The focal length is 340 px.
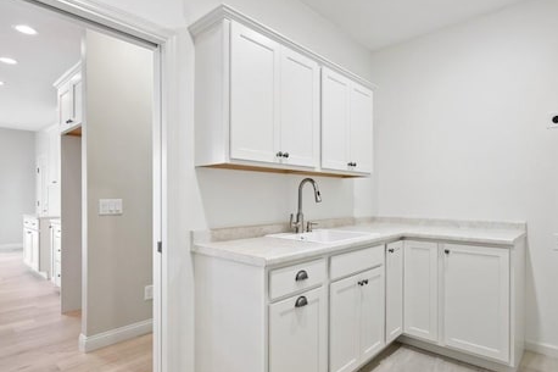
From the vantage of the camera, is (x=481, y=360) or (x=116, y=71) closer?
(x=481, y=360)

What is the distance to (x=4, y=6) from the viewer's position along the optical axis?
2909 mm

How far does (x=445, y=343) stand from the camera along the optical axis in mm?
2298

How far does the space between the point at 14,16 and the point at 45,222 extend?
9.64ft

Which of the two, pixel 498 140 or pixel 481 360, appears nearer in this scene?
pixel 481 360

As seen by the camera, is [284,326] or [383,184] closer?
[284,326]

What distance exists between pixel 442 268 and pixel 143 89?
9.53ft

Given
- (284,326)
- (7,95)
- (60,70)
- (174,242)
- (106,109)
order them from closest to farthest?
(284,326) < (174,242) < (106,109) < (60,70) < (7,95)

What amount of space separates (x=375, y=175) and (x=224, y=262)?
2.21 m

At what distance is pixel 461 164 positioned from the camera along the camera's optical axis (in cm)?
284

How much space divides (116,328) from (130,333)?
0.14 meters

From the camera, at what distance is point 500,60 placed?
104 inches

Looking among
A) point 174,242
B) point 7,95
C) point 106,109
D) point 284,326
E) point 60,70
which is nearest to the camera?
point 284,326

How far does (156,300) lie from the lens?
76.2 inches

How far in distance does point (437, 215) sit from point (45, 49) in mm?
4271

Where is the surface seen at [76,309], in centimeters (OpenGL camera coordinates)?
(-206, -128, -367)

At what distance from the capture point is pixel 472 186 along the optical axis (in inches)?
109

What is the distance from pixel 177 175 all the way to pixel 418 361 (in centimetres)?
211

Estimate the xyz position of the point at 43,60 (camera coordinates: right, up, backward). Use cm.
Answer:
(-259, 139, -409)

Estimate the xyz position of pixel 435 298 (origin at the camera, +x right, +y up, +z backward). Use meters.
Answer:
(1.16, -0.83, -2.35)

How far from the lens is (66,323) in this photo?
3.32 metres

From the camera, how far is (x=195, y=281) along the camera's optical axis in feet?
6.51

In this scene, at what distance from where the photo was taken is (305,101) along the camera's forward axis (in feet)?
7.49
